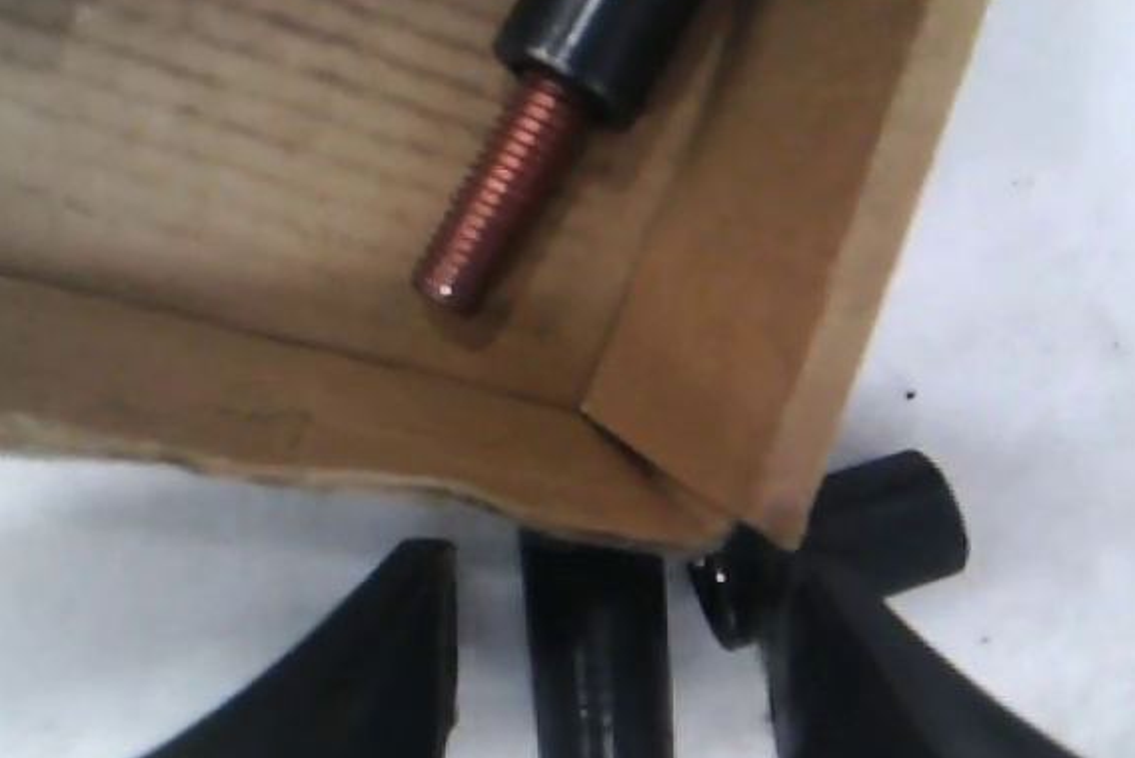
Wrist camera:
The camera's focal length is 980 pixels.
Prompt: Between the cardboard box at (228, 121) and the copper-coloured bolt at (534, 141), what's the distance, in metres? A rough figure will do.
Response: 0.03 m

